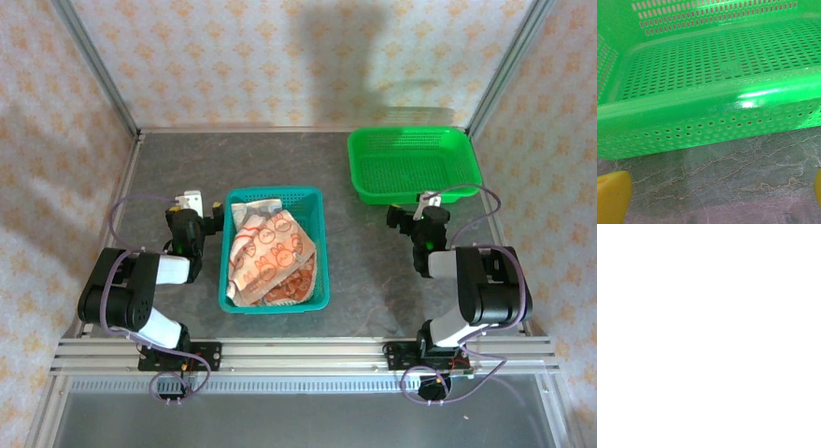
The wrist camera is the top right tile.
which one is more distant the green basket at 725,100 or the surface at 714,59

the surface at 714,59

which one is more distant the surface at 605,189 or the surface at 772,53

the surface at 772,53

which one is more distant the surface at 804,146 or the surface at 682,85

the surface at 682,85

What's the z-distance of the surface at 682,43 from the camera (cm)?

28.3 cm

Is the surface at 764,20 less than 40 cm away from where the picture was taken? (yes/no)

yes

